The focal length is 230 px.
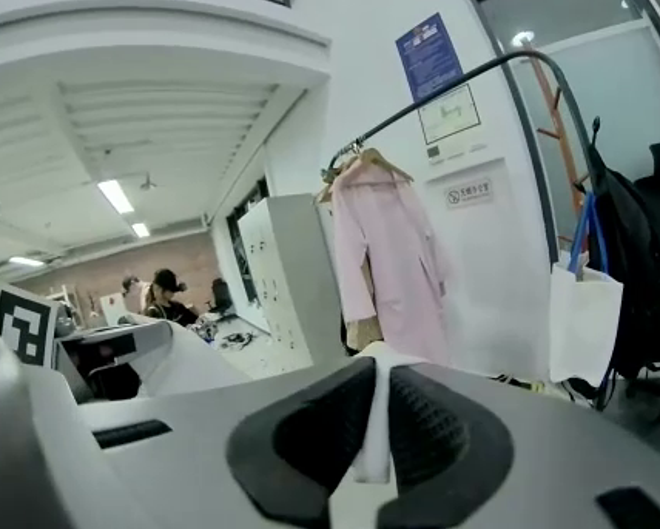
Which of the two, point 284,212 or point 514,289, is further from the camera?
point 284,212

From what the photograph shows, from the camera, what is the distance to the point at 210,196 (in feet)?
15.42

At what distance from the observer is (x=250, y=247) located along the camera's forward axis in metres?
2.24

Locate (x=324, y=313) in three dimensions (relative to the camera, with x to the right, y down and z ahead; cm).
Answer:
(-5.0, 41.1, 195.6)

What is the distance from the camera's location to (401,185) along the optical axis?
959 mm

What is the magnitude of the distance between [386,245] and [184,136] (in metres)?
2.68

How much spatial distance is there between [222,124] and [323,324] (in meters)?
2.32

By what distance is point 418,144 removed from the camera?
3.466ft

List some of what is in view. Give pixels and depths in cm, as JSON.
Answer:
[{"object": "white bag", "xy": [586, 323], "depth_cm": 31.5}, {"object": "rail", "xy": [461, 80], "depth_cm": 49.9}]

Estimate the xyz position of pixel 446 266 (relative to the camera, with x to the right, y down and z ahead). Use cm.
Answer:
(55.2, 1.5, 102.5)

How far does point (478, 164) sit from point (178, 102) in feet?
7.89

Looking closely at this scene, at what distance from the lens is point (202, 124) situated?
2.13m

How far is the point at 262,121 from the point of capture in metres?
2.26

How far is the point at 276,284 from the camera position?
1.95 metres

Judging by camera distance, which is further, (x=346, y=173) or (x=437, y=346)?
(x=437, y=346)

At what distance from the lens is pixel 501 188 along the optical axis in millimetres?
826

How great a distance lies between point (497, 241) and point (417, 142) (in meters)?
0.66

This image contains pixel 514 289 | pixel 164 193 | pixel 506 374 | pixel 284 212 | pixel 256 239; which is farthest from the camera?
pixel 164 193
